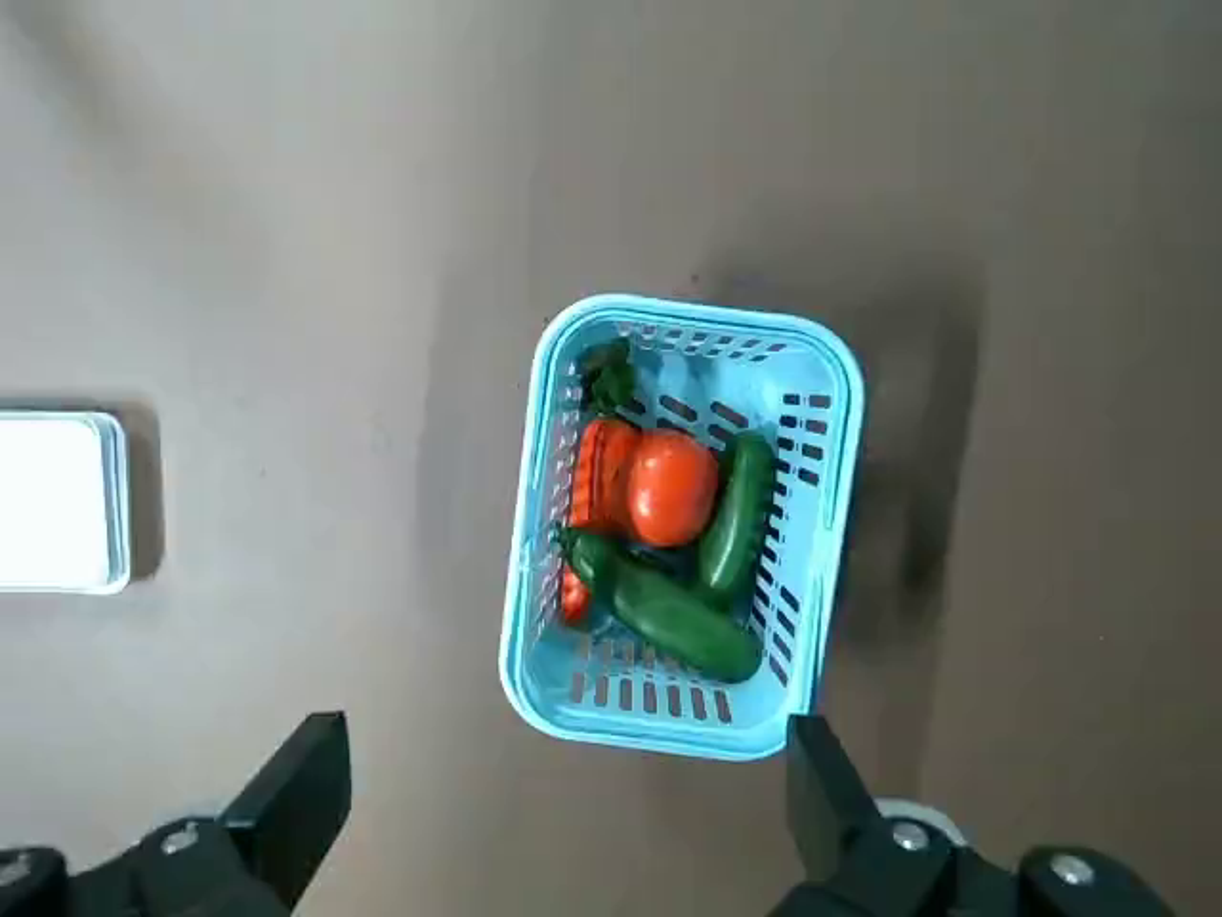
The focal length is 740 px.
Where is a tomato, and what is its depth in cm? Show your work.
Location: (669, 488)
Endpoints: (664, 546), (678, 433)
Span in pixels = √((678 − 664)² + (546 − 433)²) = 114 px
Actual span ≈ 8.3 cm
Depth = focal length × actual span ÷ span in pixels = 740 × 8.3 ÷ 114 = 53.9 cm
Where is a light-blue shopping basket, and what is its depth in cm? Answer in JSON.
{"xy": [697, 316], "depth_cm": 43.6}
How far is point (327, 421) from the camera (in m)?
0.599
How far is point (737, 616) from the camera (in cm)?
58.4
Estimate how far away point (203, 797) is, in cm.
63.4
